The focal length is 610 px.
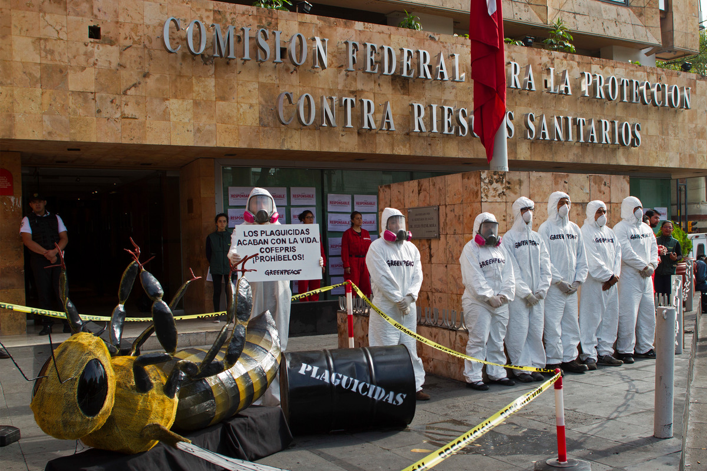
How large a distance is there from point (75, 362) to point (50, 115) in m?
7.56

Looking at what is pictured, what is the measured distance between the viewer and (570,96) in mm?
15508

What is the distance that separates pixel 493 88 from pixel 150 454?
744cm

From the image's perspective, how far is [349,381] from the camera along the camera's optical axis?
5520mm

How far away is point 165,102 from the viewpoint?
10.6 metres

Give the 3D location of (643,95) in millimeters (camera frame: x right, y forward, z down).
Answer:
(7830, 16594, -3799)

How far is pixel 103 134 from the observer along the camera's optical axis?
33.3 ft

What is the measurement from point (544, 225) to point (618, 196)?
6.57 ft

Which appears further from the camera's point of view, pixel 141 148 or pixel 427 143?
pixel 427 143

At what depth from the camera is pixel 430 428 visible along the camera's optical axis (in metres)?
5.79

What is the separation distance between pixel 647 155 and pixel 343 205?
29.4 feet

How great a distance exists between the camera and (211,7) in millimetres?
11102

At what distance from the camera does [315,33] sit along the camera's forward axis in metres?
12.1

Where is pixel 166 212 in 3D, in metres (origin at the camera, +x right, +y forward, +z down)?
(-4.19, 13.76, -0.51)

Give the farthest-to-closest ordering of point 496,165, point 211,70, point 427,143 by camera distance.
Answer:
point 427,143 > point 211,70 > point 496,165

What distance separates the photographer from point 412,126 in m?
13.1

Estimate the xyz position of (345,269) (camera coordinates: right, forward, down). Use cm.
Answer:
(-16, 1219, 68)

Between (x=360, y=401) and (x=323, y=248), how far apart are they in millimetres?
7724

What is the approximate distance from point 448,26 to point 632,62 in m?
6.25

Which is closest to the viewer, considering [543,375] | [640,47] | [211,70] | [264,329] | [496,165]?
[264,329]

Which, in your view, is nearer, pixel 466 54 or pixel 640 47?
pixel 466 54

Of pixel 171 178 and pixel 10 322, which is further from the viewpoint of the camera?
pixel 171 178

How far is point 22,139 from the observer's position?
9.69 m
